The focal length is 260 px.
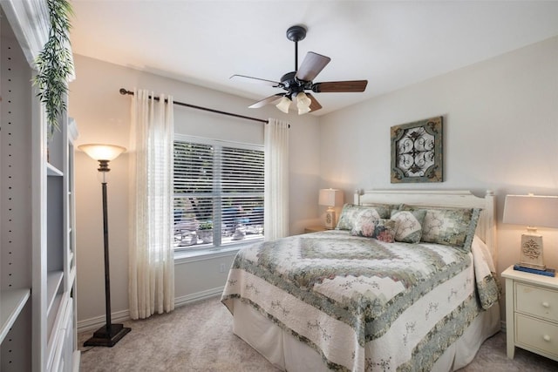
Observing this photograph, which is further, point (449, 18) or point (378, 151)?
point (378, 151)

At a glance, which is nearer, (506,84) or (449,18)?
(449,18)

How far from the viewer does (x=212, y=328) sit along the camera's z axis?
2605 mm

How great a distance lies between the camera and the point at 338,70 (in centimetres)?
289

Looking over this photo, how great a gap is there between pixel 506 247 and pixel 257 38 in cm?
317

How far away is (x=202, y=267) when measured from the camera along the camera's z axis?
332 centimetres

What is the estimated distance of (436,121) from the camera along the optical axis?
3.08 m

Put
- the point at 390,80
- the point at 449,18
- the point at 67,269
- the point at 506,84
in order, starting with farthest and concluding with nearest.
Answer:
the point at 390,80
the point at 506,84
the point at 449,18
the point at 67,269

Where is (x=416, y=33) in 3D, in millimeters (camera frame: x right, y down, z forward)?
(1207, -1341, 2246)

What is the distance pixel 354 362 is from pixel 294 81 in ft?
6.51

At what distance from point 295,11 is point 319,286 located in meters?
2.03

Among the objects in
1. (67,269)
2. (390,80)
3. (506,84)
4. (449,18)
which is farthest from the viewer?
(390,80)

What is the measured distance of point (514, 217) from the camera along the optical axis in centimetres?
220

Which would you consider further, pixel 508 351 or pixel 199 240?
pixel 199 240

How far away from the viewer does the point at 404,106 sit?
342 centimetres

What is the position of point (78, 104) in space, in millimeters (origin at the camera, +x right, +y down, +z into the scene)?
(-2030, -819, 2582)

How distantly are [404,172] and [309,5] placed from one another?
2386 millimetres

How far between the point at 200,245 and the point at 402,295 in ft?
8.55

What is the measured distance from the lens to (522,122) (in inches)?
98.3

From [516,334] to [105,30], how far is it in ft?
14.1

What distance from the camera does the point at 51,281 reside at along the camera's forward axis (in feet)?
4.33

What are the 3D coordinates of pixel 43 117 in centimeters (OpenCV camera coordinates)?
(-80, -23, 87)

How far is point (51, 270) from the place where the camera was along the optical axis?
1.45m
